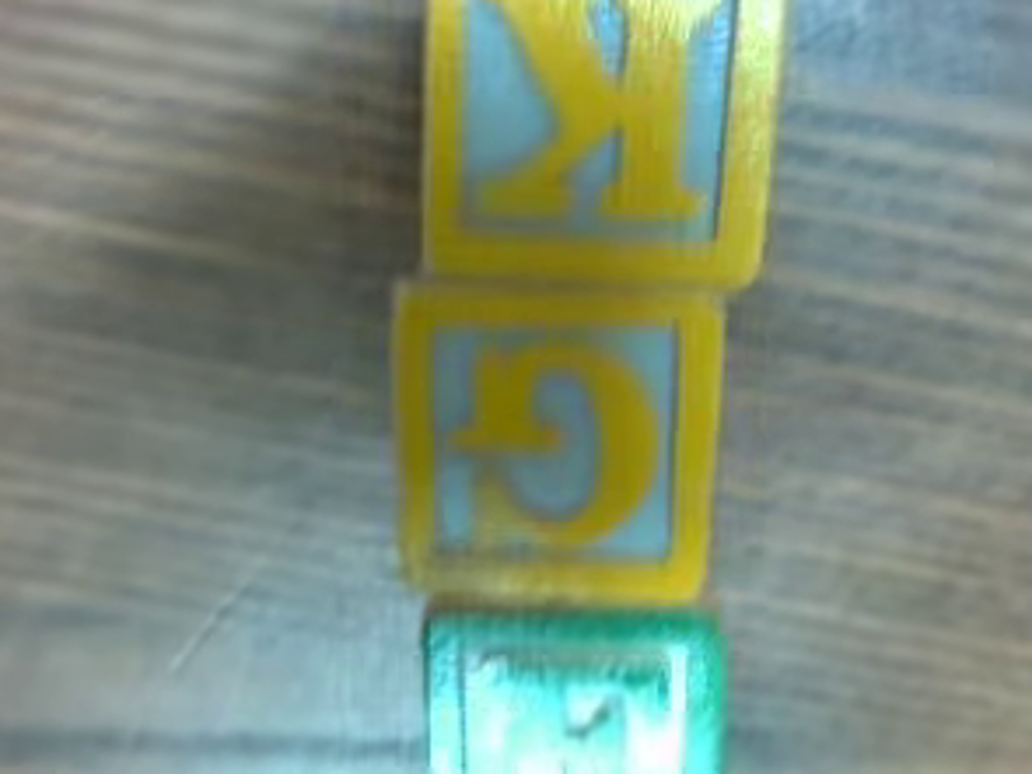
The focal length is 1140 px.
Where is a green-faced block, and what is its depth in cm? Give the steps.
Location: (571, 695)
Endpoints: (432, 744), (722, 744)
Size in pixels = 722 - 432 = 290 px
Actual size ~ 2.9 cm
Depth = focal length * actual size / size in pixels = 1140 * 2.9 / 290 = 11.4 cm
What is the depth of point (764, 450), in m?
0.135
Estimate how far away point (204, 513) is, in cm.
14.1
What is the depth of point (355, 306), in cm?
13.2
